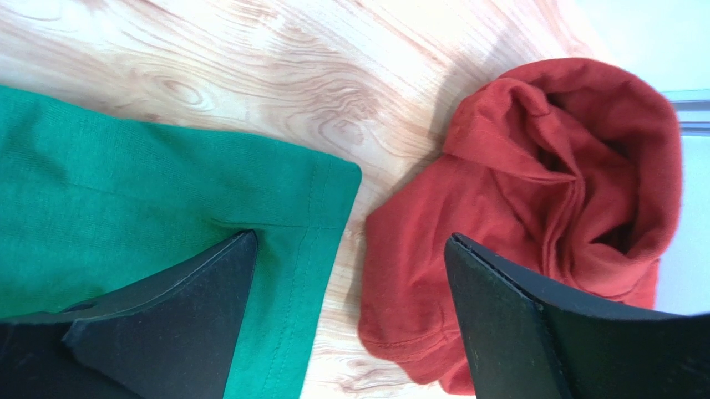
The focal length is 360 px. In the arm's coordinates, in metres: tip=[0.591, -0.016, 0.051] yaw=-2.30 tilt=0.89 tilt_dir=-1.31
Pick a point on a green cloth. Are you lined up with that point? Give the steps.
Green cloth: pixel (129, 192)
Going straight down, the gripper lands at: (322, 228)
Gap right in the picture ~ -0.075 m
Gap up in the picture ~ 0.024 m
Picture right, in the arm's axes = (cos(yaw), sin(yaw)) = (cos(-2.30), sin(-2.30)) = (-0.666, -0.746)
Picture up, in the arm's axes = (-sin(yaw), cos(yaw)) = (0.746, -0.666)
Move = gap right * picture right + gap up * picture up = -0.075 * (-0.666, -0.746) + 0.024 * (0.746, -0.666) = (0.068, 0.040) m
Goal = tip + move = (0.591, -0.016) + (0.068, 0.040) = (0.659, 0.024) m
Length of the move = sqrt(0.068**2 + 0.040**2) = 0.079 m
Lined up (within 0.02 m)? 0.079 >= 0.02, so no
